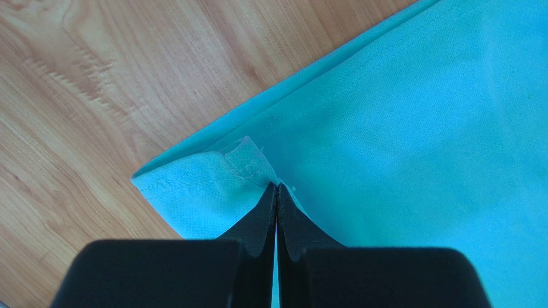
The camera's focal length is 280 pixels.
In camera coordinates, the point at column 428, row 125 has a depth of one hundred eighty-seven millimetres.
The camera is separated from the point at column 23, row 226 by one hundred eighty-eight millimetres.
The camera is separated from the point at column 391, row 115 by one hundred eighty-three millimetres.
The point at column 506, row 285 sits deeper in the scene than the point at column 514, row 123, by forty-six millimetres.
